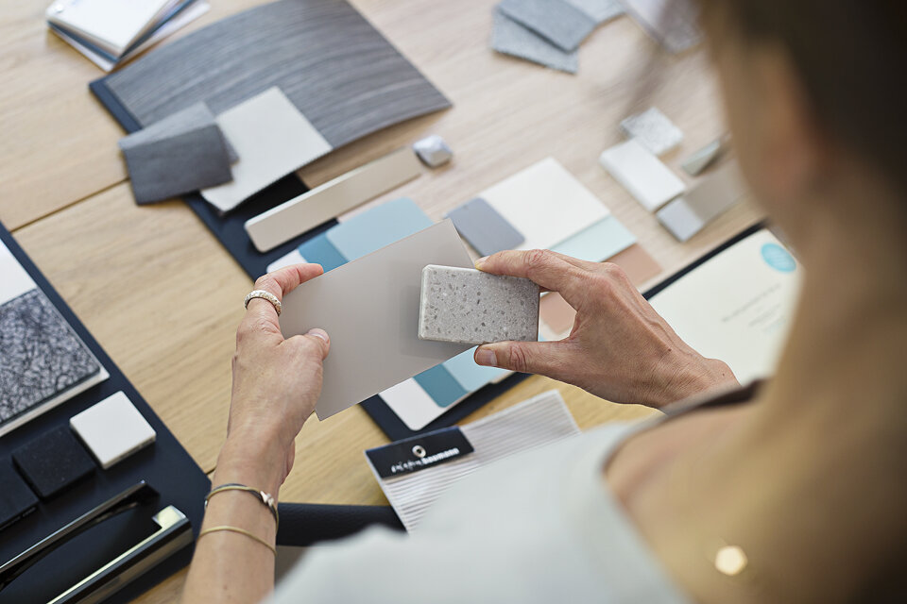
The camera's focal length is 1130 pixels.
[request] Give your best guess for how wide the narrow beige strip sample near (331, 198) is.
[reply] 3.0 cm
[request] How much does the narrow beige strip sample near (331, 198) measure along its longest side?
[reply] 15.8 cm
